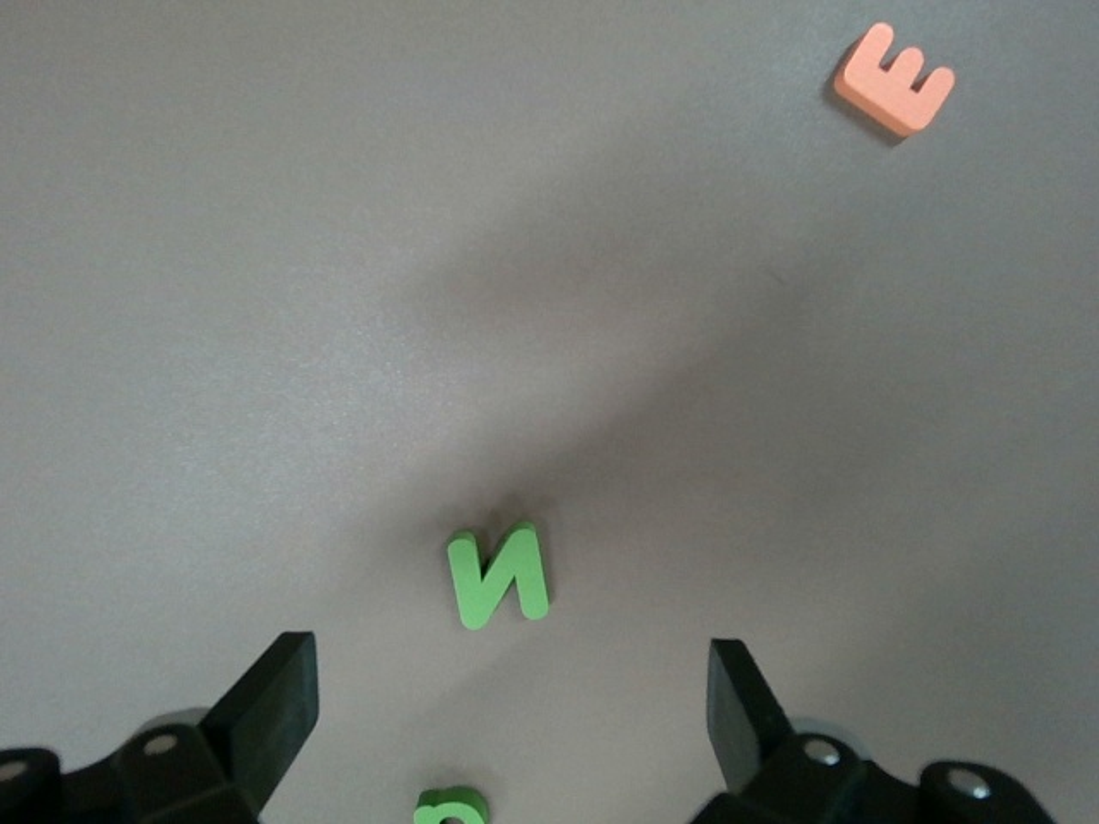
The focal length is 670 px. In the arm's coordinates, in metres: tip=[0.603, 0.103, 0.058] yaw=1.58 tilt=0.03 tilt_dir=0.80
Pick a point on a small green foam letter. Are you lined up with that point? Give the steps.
Small green foam letter: pixel (517, 562)
Where the gripper would land: (520, 587)
Offset right in the picture ≈ -0.001 m
Offset up in the picture ≈ 0.009 m
Picture right, in the arm's axes = (cos(yaw), sin(yaw)) = (cos(1.58), sin(1.58)) = (-0.009, 1.000)
Picture up, in the arm's axes = (-sin(yaw), cos(yaw)) = (-1.000, -0.009)
Move = offset right × picture right + offset up × picture up = -0.001 × (-0.009, 1.000) + 0.009 × (-1.000, -0.009) = (-0.009, -0.001) m
New position = tip + move = (0.603, 0.103) + (-0.009, -0.001) = (0.594, 0.102) m
Length of the move = √((-0.009)² + (-0.001)²) = 0.009 m
Lined up (within 0.02 m)? 0.009 < 0.02, so yes
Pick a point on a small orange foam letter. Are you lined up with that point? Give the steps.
Small orange foam letter: pixel (883, 93)
Where the gripper would land: (520, 587)
Offset right in the picture ≈ 0.115 m
Offset up in the picture ≈ 0.154 m
Picture right, in the arm's axes = (cos(yaw), sin(yaw)) = (cos(1.58), sin(1.58)) = (-0.009, 1.000)
Picture up, in the arm's axes = (-sin(yaw), cos(yaw)) = (-1.000, -0.009)
Move = offset right × picture right + offset up × picture up = 0.115 × (-0.009, 1.000) + 0.154 × (-1.000, -0.009) = (-0.155, 0.114) m
New position = tip + move = (0.603, 0.103) + (-0.155, 0.114) = (0.448, 0.217) m
Length of the move = √((-0.155)² + 0.114²) = 0.192 m
Lined up (within 0.02 m)? 0.192 ≥ 0.02, so no
